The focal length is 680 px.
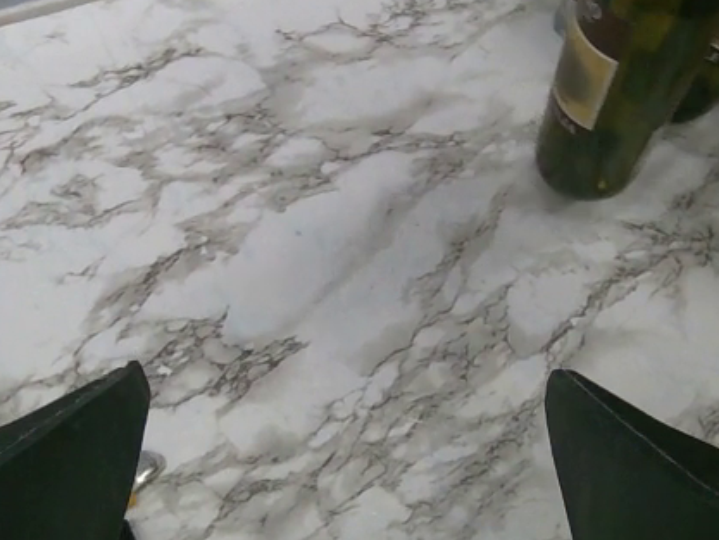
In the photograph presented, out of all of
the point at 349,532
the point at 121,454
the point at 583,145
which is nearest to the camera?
the point at 121,454

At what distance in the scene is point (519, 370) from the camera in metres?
0.456

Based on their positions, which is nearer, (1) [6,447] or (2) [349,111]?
(1) [6,447]

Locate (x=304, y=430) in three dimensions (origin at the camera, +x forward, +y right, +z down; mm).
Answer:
(423, -35, 101)

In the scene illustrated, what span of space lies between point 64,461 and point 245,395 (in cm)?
32.5

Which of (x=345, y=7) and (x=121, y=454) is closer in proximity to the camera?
(x=121, y=454)

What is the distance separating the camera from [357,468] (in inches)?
16.42

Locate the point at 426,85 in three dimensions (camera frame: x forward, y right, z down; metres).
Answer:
(0.547, 0.054, -0.147)

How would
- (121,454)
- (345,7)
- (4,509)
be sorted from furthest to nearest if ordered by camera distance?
(345,7) > (121,454) > (4,509)

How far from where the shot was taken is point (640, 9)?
0.331 m

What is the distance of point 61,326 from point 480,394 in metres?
0.275

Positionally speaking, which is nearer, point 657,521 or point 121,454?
point 657,521

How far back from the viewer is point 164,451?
408 mm

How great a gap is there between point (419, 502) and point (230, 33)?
38.4 cm

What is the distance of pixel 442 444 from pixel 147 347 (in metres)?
0.199

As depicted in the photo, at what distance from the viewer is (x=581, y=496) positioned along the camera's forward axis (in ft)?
0.404

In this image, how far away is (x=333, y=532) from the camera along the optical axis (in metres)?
0.400

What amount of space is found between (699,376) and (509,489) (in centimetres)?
16.6

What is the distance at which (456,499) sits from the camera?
0.415 meters

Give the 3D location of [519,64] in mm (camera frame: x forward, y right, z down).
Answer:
(568, 134, -171)

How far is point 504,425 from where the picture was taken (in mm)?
439

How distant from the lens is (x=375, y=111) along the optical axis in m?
0.531

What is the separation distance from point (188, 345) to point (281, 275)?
3.07 inches
